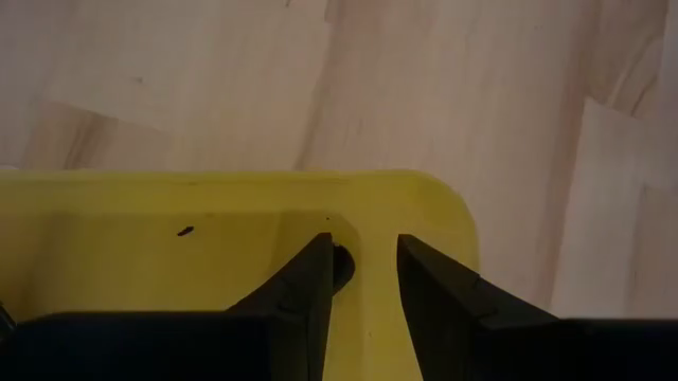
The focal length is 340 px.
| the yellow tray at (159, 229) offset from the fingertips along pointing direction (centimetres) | 2 |
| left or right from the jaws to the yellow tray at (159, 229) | left |
